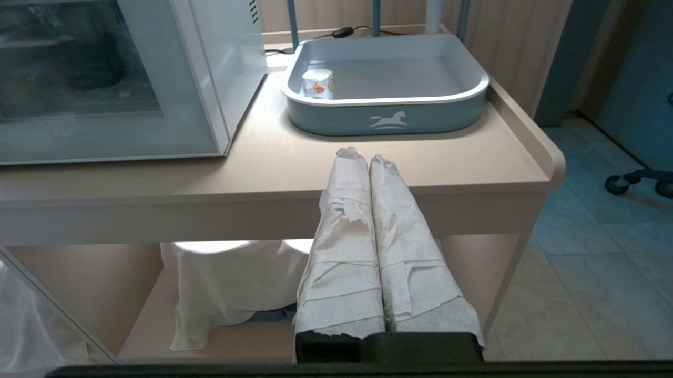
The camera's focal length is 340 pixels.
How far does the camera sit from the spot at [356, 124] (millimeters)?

532 millimeters

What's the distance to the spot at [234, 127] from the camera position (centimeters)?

54.3 centimeters

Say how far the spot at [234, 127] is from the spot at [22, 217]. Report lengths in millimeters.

330 millimeters

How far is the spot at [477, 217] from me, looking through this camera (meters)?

0.484 meters

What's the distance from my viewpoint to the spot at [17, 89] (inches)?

17.3 inches

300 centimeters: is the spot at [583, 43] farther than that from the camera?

no

